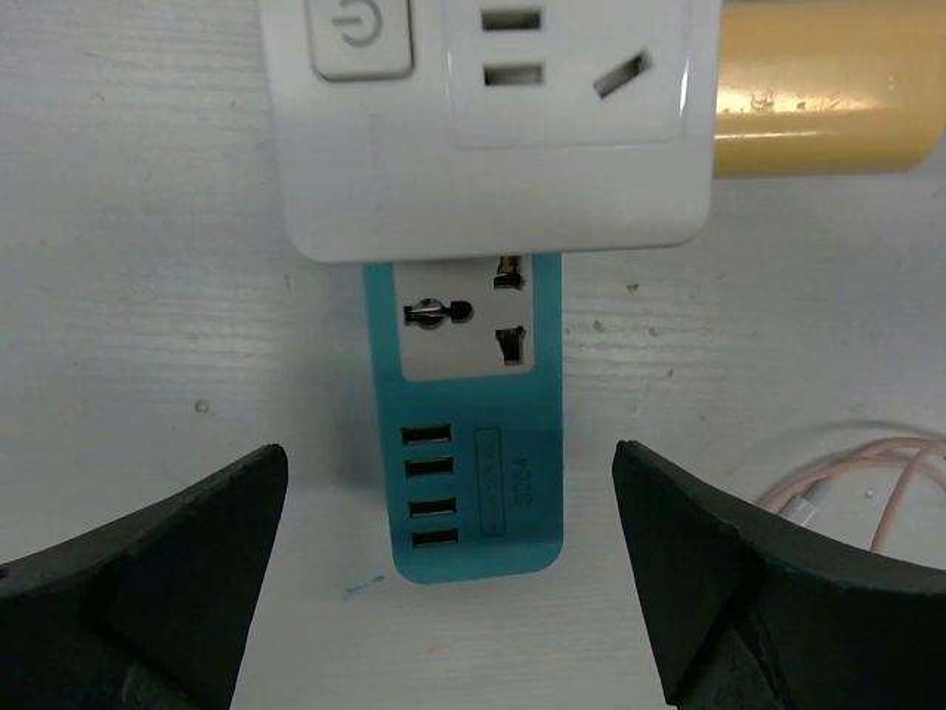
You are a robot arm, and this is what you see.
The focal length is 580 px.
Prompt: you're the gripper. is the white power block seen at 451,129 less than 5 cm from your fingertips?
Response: No.

